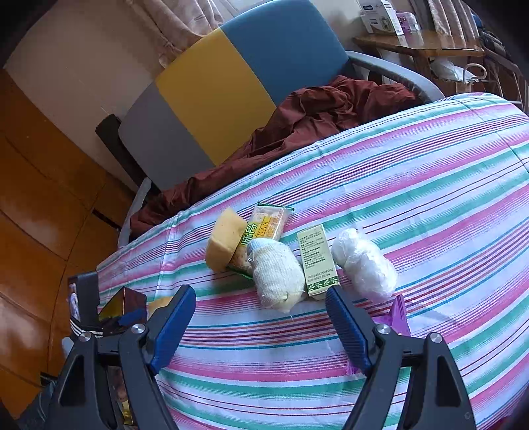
Where in the image do you see a snack packet, and how far from the camera (in cm)?
=> (264, 228), 26.7 centimeters
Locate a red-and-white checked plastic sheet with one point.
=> can't see any red-and-white checked plastic sheet
Where in the image can you see a white knit roll?
=> (278, 275)
Range to the purple wrapper (cm)?
=> 13.4
